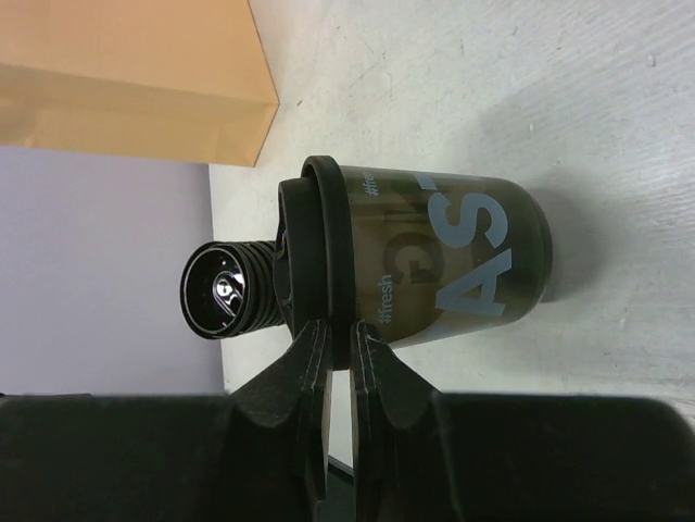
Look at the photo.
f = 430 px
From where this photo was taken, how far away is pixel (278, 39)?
48.8 cm
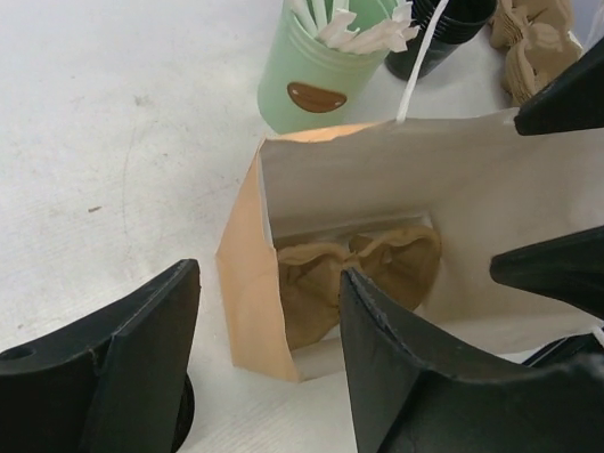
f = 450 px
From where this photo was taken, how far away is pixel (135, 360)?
9.0 cm
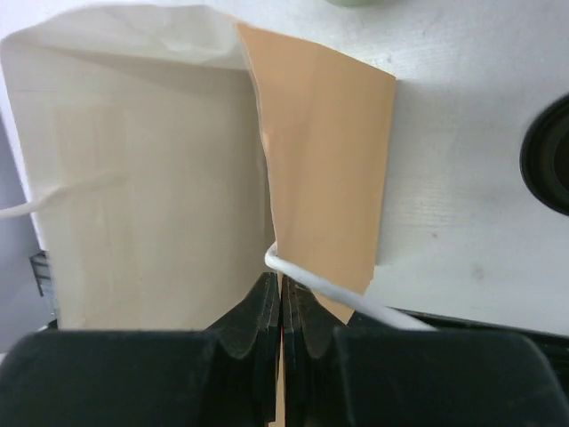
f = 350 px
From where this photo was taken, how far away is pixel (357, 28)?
34.0 cm
